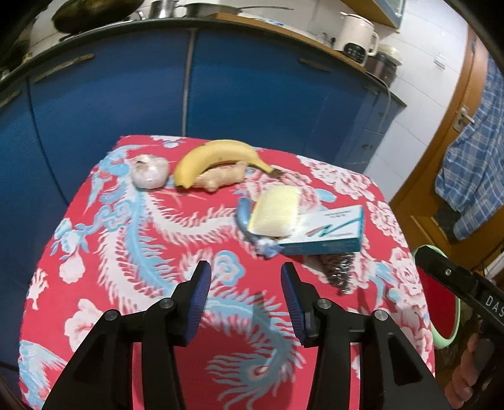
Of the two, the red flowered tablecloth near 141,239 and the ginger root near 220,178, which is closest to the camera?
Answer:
the red flowered tablecloth
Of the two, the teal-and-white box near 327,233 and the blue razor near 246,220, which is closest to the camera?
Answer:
the teal-and-white box
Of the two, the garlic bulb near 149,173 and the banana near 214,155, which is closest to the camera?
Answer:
the garlic bulb
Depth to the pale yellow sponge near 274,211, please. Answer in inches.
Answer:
8.4 inches
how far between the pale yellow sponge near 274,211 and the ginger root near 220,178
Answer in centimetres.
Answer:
9.0 centimetres
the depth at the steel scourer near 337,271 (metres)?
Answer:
0.189 metres
